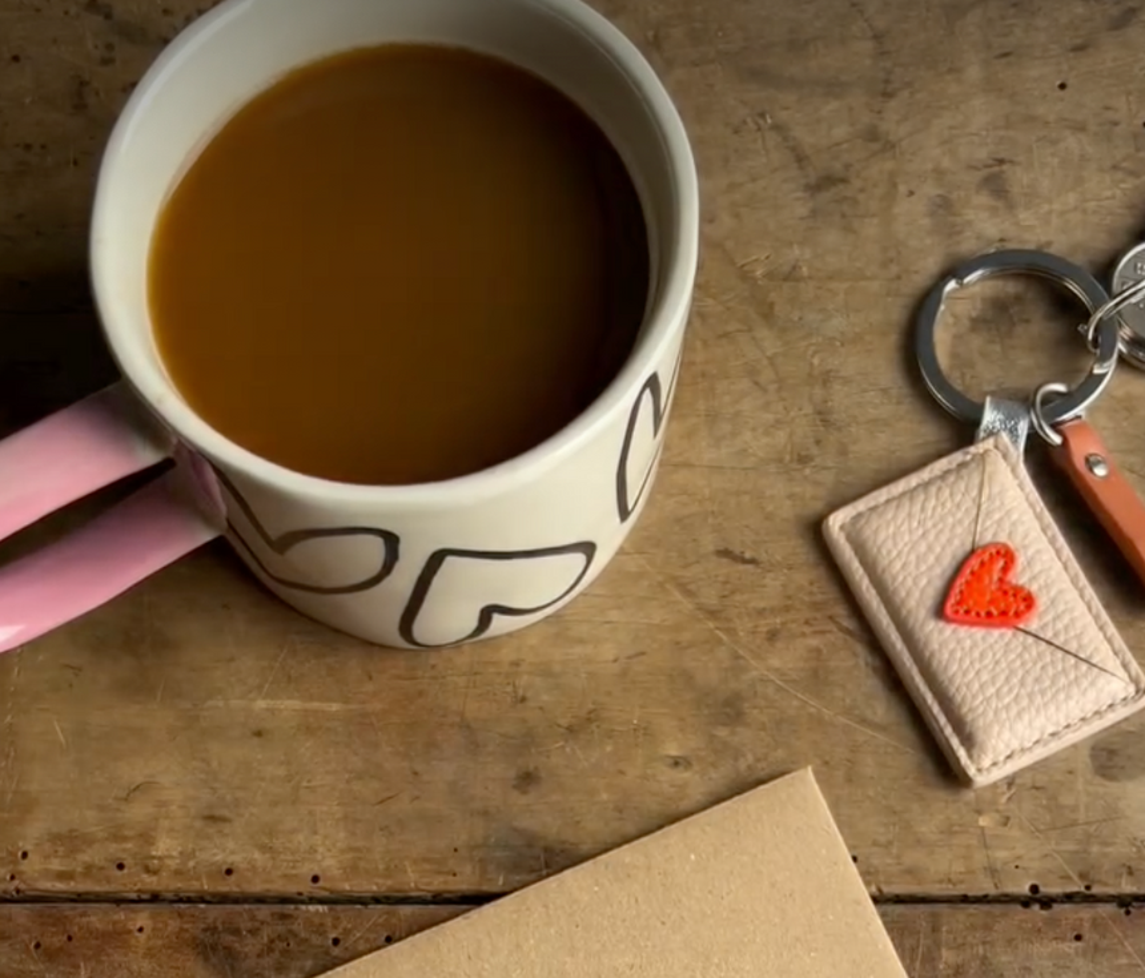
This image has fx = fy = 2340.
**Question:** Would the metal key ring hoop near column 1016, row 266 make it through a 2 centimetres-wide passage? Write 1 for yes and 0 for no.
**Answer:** 0

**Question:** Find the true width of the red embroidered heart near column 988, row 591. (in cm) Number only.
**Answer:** 1.4

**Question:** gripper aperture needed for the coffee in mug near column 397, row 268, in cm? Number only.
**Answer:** 6.9

